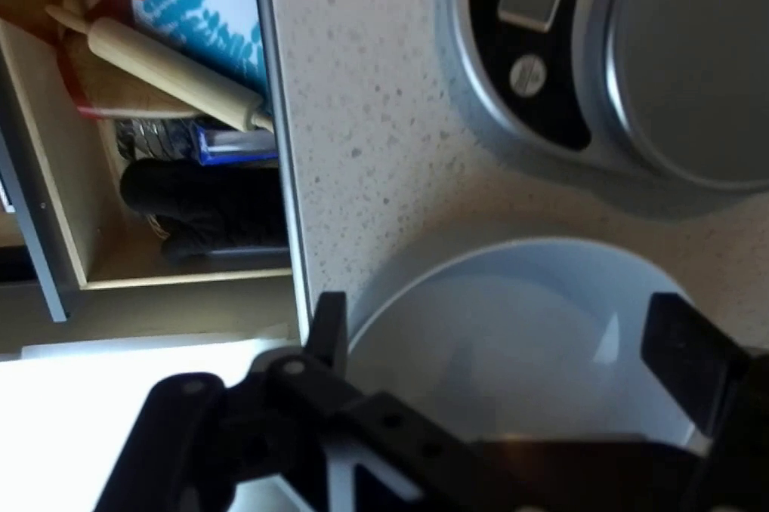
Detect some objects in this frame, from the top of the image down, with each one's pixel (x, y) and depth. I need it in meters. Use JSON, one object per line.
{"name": "wooden rolling pin", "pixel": [211, 93], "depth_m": 0.789}
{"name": "black oven mitt", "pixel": [202, 210], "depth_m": 0.869}
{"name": "white bowl", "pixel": [489, 331], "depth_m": 0.309}

